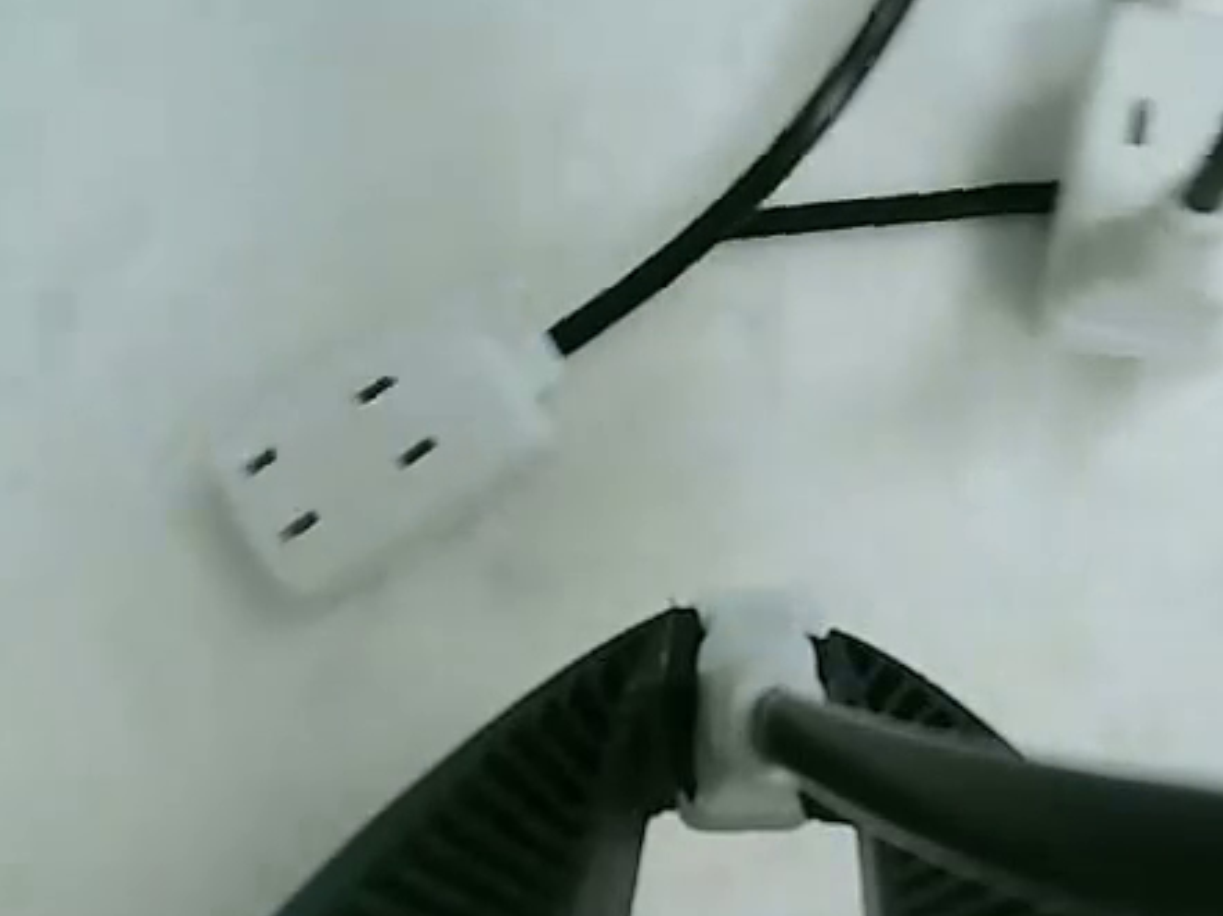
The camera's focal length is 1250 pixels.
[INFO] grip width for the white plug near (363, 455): 3.6 cm
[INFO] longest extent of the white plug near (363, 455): 6.1 cm
